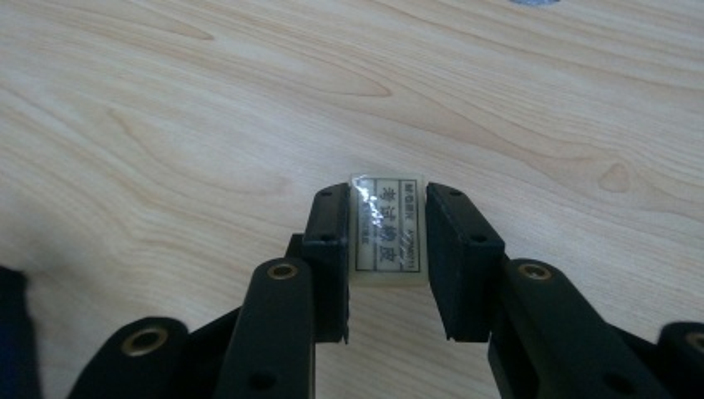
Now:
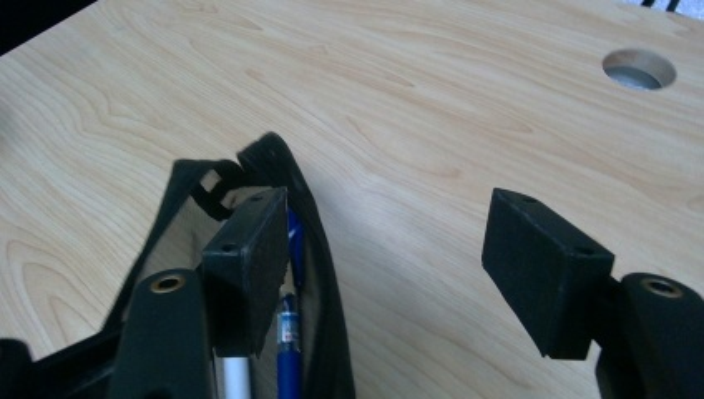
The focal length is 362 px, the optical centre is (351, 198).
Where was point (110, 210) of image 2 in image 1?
out of view
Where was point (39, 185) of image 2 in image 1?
out of view
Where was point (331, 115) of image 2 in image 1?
[81, 110]
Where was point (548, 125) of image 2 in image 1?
[413, 80]
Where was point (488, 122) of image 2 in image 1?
[327, 87]
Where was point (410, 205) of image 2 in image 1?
[213, 255]
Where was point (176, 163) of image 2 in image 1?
out of view
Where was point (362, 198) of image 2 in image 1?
[137, 257]
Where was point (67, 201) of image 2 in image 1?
out of view
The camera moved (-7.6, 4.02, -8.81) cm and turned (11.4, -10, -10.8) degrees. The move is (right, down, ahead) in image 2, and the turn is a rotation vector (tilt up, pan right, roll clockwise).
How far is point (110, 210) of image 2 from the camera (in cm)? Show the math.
Same point in image 1: out of view, so can't triangulate
Depth by eye ≈ 26.3 cm
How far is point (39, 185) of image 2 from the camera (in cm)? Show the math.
Same point in image 1: out of view, so can't triangulate
Depth by eye ≈ 28.4 cm
